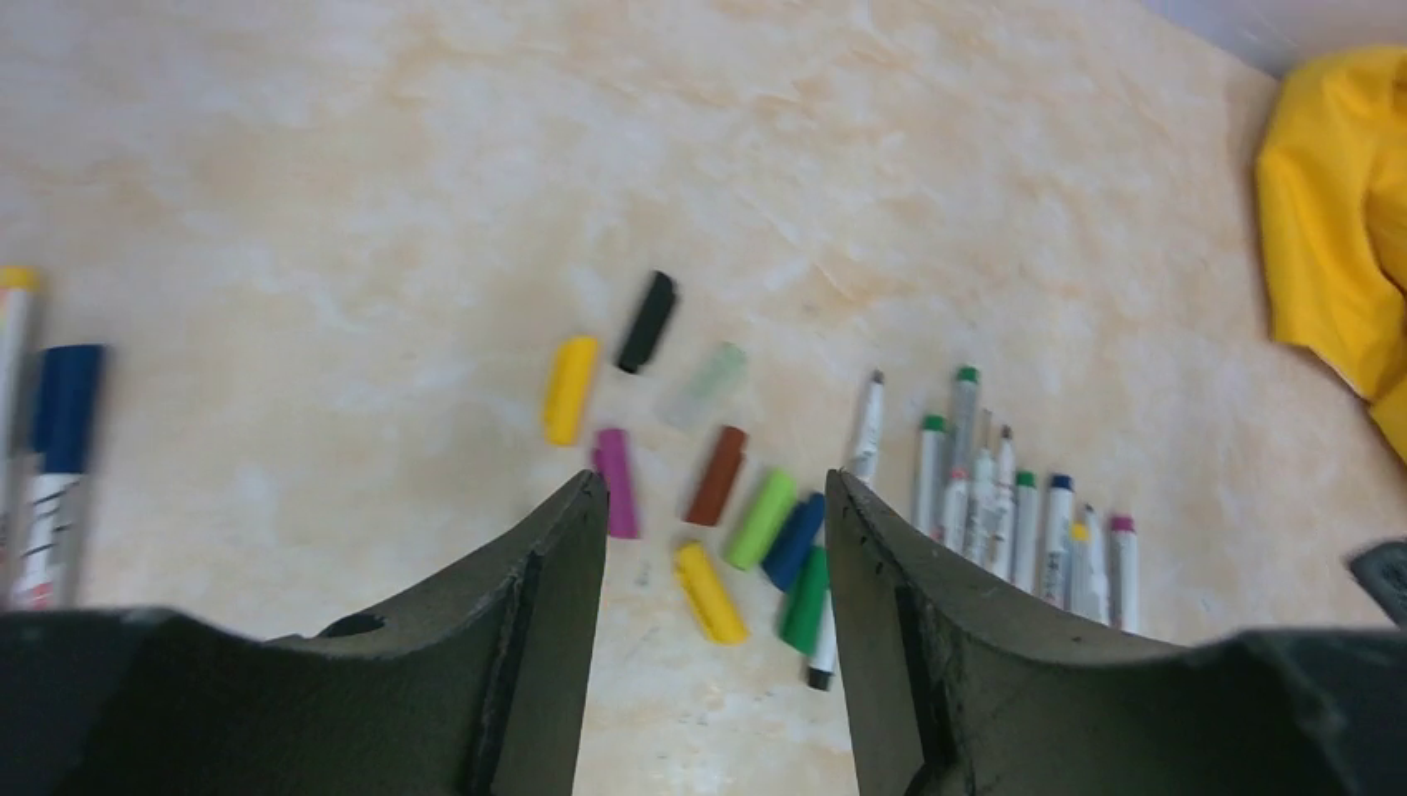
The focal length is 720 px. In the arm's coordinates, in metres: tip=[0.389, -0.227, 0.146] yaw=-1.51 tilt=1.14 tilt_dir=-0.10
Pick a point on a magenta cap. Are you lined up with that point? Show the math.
Magenta cap: at (613, 440)
Going straight down, the gripper lands at: (600, 530)
Error right in the picture: about 0.002 m
Error up in the picture: about 0.032 m
Picture right, in the arm's axes = (cos(yaw), sin(yaw)) = (cos(-1.51), sin(-1.51)) = (0.061, -0.998)
Picture up, in the arm's axes = (-sin(yaw), cos(yaw)) = (0.998, 0.061)
Move = error right * picture right + error up * picture up = 0.002 * (0.061, -0.998) + 0.032 * (0.998, 0.061) = (0.032, 0.000) m
Goal = tip + move = (0.389, -0.227) + (0.032, 0.000) = (0.421, -0.227) m
Distance to move = sqrt(0.032^2 + 0.000^2) = 0.032 m
Lined up (within 0.02 m)? 0.032 >= 0.02, so no
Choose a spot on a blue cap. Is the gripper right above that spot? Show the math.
Blue cap: at (70, 372)
Going straight down, the gripper lands at: (600, 530)
Error right in the picture: about -0.167 m
Error up in the picture: about 0.043 m
Picture right, in the arm's axes = (cos(yaw), sin(yaw)) = (cos(-1.51), sin(-1.51)) = (0.061, -0.998)
Picture up, in the arm's axes = (-sin(yaw), cos(yaw)) = (0.998, 0.061)
Move = error right * picture right + error up * picture up = -0.167 * (0.061, -0.998) + 0.043 * (0.998, 0.061) = (0.033, 0.169) m
Goal = tip + move = (0.389, -0.227) + (0.033, 0.169) = (0.422, -0.058) m
Distance to move = sqrt(0.033^2 + 0.169^2) = 0.172 m
Lined up (within 0.02 m)? 0.172 >= 0.02, so no
